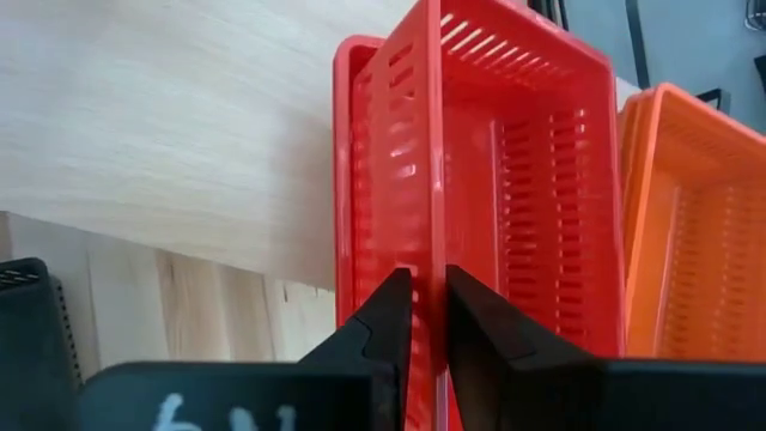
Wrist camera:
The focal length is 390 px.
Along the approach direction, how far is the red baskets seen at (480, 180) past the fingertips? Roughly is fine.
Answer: Approximately 101 mm
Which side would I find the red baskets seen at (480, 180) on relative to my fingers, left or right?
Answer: Right
